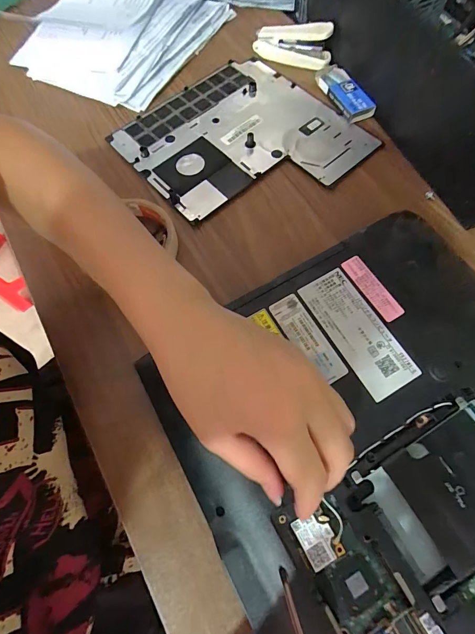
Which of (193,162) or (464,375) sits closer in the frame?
(464,375)

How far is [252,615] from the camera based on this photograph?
0.645ft

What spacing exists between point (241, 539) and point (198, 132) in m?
0.37

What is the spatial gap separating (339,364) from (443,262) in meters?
0.12

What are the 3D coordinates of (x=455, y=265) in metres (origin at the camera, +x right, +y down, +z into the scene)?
(0.173, -0.042, 0.261)

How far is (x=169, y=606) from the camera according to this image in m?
0.22

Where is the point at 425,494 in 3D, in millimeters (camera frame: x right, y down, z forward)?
(120, 113, 218)

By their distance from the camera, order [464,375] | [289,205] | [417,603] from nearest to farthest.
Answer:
[417,603], [464,375], [289,205]

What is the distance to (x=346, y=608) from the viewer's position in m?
0.20

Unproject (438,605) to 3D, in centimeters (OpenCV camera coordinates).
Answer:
(11.1, 15.9, 19.2)

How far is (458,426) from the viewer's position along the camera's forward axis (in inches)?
8.86

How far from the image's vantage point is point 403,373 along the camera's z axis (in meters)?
0.23

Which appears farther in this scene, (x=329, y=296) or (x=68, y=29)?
(x=68, y=29)

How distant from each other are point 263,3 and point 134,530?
2.010 feet

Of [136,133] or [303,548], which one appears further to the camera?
[136,133]

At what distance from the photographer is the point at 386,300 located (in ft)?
0.81

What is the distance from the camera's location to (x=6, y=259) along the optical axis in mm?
1210

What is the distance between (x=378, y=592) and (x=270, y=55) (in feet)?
1.69

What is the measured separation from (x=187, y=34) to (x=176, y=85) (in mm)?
80

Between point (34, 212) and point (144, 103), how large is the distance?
24.0 centimetres

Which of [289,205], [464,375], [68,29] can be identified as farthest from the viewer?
[68,29]

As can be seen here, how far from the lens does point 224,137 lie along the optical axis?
350 mm

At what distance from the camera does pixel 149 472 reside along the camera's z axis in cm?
25.1
